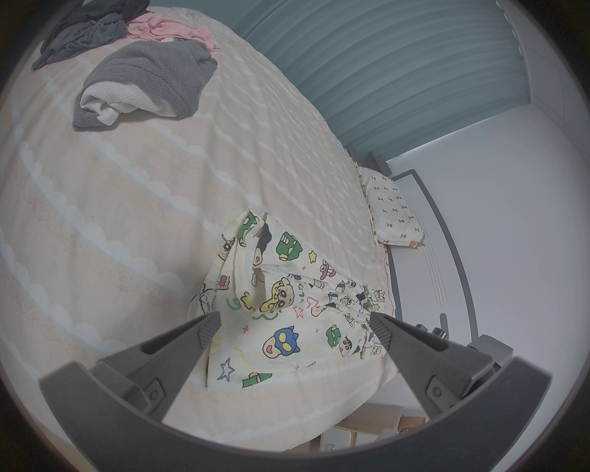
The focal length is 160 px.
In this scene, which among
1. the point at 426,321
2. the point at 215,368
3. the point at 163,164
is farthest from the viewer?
the point at 426,321

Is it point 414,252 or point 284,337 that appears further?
point 414,252

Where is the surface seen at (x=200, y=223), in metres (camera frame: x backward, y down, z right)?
(-0.164, -0.014, -0.106)

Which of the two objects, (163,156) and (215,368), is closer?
(215,368)

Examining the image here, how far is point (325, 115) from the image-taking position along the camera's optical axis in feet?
3.89

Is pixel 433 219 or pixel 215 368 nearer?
pixel 215 368

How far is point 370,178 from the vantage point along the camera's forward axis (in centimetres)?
105.9

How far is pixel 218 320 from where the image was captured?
90mm

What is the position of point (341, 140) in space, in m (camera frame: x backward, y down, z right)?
(-1.403, -0.950, 0.471)

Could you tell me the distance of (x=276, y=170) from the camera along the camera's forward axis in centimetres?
31.0

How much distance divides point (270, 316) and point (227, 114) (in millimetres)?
356

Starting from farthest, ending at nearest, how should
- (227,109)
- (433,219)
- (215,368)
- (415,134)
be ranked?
(415,134) > (433,219) > (227,109) > (215,368)

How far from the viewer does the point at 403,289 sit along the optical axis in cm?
85.9

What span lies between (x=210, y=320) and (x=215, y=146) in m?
0.24

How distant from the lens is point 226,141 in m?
0.23

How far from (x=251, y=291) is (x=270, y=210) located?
0.14 m

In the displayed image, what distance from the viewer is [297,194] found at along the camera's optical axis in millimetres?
343

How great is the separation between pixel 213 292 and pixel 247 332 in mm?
56

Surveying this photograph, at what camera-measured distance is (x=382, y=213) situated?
0.89 metres

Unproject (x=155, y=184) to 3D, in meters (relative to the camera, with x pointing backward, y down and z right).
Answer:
(-0.134, -0.057, -0.151)

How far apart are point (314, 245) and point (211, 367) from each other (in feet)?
0.89

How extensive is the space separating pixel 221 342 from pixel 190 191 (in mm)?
165

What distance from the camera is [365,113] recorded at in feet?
3.67
